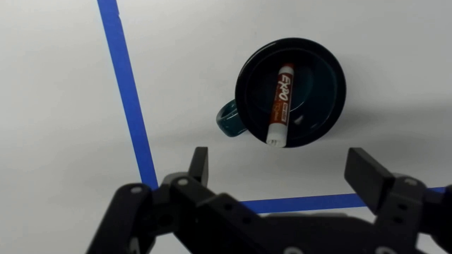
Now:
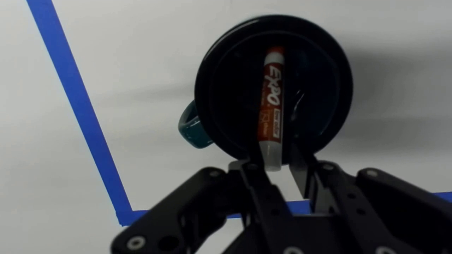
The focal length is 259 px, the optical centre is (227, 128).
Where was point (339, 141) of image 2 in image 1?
[339, 143]
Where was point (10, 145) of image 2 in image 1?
[69, 146]
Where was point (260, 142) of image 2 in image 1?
moved
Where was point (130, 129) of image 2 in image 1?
[169, 132]
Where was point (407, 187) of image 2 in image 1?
on the gripper
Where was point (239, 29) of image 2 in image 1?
[268, 48]
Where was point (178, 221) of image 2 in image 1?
on the gripper
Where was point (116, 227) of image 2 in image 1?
hidden
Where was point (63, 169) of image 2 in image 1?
[109, 167]
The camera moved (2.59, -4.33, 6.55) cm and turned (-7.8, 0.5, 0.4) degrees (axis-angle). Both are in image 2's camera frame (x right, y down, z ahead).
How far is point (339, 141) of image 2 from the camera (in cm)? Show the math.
Same point in image 1: (339, 143)
Lens distortion: small
Corrected for the turn = (339, 143) rotated by (7.8, -0.5, -0.4) degrees = (336, 107)
Shift in y = 107 − 141 = -34 px
Pixels from centre = 107 − 128 = -21 px
Depth = (focal length × move down − pixels from centre × move ahead) / shift = (259 × (-4.33) − (-21) × 6.55) / (-34) = (-1121.47 − (-137.55)) / (-34) = -983.92 / (-34) = 28.9 cm
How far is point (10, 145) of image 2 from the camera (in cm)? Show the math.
Same point in image 1: (69, 146)
Lens distortion: small
Corrected for the turn = (69, 146) rotated by (7.8, -0.5, -0.4) degrees = (66, 112)
Shift in x = 66 − 10 = 56 px
Pixels from centre = 66 − 227 = -161 px
Depth = (focal length × move right − pixels from centre × move ahead) / shift = (259 × 2.59 − (-161) × 6.55) / 56 = (670.81 − (-1054.55)) / 56 = 1725.36 / 56 = 30.8 cm
